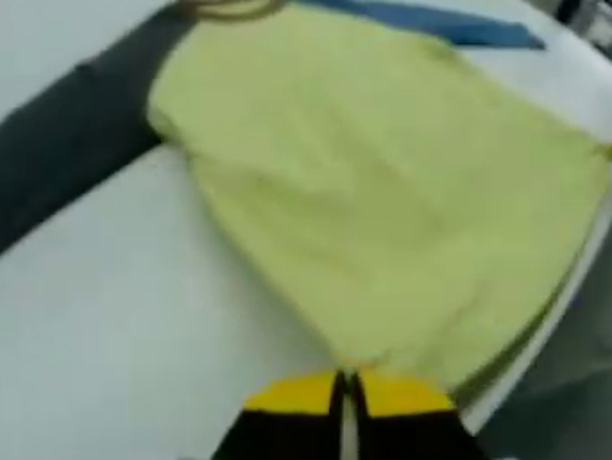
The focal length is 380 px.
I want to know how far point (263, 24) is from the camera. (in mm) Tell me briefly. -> Around 358 mm.
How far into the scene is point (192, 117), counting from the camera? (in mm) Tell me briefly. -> It's about 255 mm away.
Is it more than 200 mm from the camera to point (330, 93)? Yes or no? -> yes
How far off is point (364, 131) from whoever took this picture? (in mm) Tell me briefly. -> 273 mm.
